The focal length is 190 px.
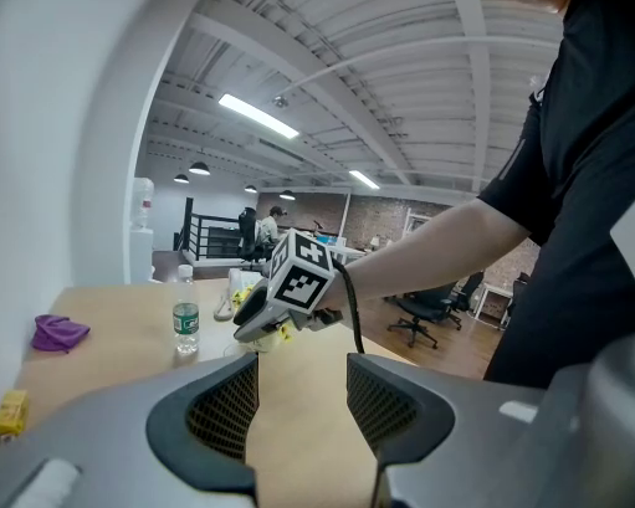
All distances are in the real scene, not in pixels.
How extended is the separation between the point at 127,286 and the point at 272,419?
0.79 metres

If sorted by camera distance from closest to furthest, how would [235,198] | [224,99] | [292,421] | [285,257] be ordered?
[285,257], [292,421], [224,99], [235,198]

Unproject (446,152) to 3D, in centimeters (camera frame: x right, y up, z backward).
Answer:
(239.0, 188.2, -293.3)

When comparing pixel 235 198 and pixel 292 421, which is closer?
pixel 292 421

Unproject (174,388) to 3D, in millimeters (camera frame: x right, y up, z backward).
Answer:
(-46, -44, -42)

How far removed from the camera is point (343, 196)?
546.8 cm

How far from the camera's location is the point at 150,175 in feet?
12.63

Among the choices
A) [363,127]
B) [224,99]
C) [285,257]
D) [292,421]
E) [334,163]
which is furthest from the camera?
[334,163]

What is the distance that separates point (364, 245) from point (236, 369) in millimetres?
5473

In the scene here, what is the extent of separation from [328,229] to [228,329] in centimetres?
521.9

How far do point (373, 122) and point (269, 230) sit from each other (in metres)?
2.43

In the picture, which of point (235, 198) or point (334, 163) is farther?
point (235, 198)

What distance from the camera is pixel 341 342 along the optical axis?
0.61 meters

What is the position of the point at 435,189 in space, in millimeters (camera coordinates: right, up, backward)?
(2938, 1620, -4239)

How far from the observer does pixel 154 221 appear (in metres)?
4.15

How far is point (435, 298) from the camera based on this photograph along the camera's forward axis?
6.314 ft

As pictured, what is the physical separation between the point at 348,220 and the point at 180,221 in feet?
16.39

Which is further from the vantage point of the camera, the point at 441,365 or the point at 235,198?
the point at 235,198

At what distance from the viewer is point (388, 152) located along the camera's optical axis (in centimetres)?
312.3

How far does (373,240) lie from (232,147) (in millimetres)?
4538

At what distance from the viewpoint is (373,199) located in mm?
5258

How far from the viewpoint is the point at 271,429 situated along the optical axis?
0.26 m

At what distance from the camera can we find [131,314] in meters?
0.42
